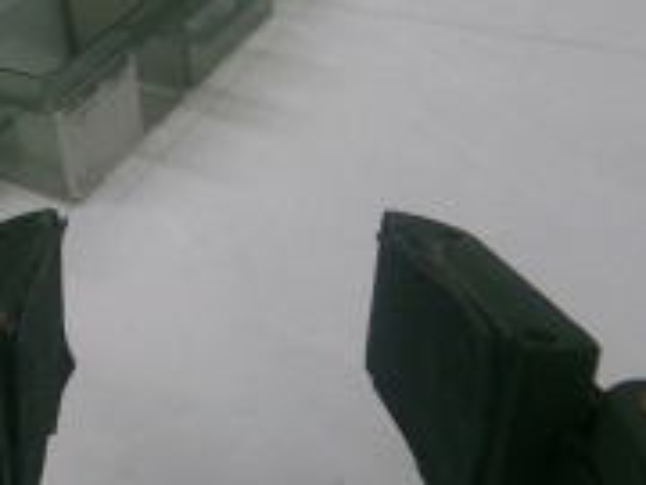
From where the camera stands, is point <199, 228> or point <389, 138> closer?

point <199, 228>

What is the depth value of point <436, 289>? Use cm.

approx. 8.6 centimeters

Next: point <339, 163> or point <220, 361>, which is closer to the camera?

point <220, 361>

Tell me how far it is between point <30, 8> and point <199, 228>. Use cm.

approx. 9.4 centimeters

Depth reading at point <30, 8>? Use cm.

approx. 23.2 centimeters

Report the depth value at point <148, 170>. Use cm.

approx. 22.3 centimeters

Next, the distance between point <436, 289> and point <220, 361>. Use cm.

approx. 9.7 centimeters

